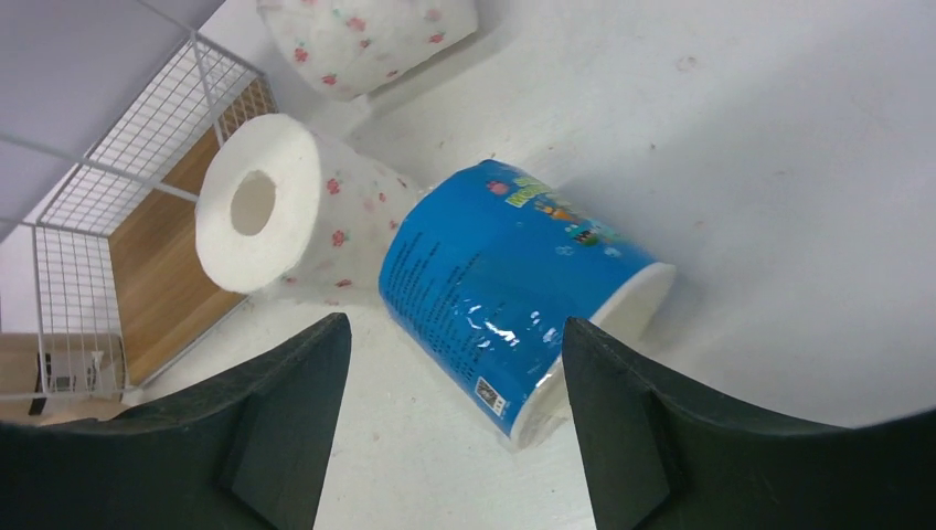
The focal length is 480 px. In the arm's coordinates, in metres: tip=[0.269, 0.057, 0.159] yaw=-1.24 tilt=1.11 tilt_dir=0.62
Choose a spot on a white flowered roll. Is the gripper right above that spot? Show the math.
White flowered roll: pixel (304, 209)
Going straight down, the gripper lands at: (519, 326)
Gap right in the picture ~ -0.121 m
Gap up in the picture ~ 0.065 m
Picture right, in the arm's axes = (cos(yaw), sin(yaw)) = (cos(-1.24), sin(-1.24)) = (0.325, -0.946)
Picture up, in the arm's axes = (-sin(yaw), cos(yaw)) = (0.946, 0.325)
Move = gap right * picture right + gap up * picture up = -0.121 * (0.325, -0.946) + 0.065 * (0.946, 0.325) = (0.022, 0.136) m
New position = tip + move = (0.269, 0.057) + (0.022, 0.136) = (0.291, 0.193) m
Distance to move = sqrt(0.022**2 + 0.136**2) = 0.138 m
Lined up (within 0.02 m)? 0.138 >= 0.02, so no
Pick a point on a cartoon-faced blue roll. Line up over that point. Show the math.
Cartoon-faced blue roll: pixel (504, 264)
Going straight down, the gripper lands at: (519, 326)
Gap right in the picture ~ -0.008 m
Gap up in the picture ~ 0.027 m
Picture right, in the arm's axes = (cos(yaw), sin(yaw)) = (cos(-1.24), sin(-1.24)) = (0.325, -0.946)
Picture up, in the arm's axes = (-sin(yaw), cos(yaw)) = (0.946, 0.325)
Move = gap right * picture right + gap up * picture up = -0.008 * (0.325, -0.946) + 0.027 * (0.946, 0.325) = (0.023, 0.016) m
New position = tip + move = (0.269, 0.057) + (0.023, 0.016) = (0.292, 0.073) m
Distance to move = sqrt(0.023**2 + 0.016**2) = 0.028 m
Lined up before the move (within 0.02 m)? 0.028 >= 0.02, so no
